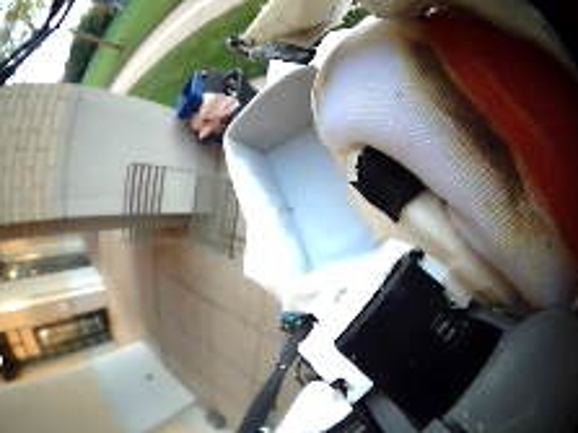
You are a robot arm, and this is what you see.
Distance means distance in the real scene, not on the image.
Question: How distant is the spot at pixel [164, 338] from the spot at pixel [206, 356]?
Answer: 1.10 m

Question: How far back is the spot at pixel [164, 338] relative to the spot at pixel [206, 356], as seen by the camera?
Answer: 0.49 m

Question: Range to the spot at pixel [190, 374]?
Answer: 2.02 m

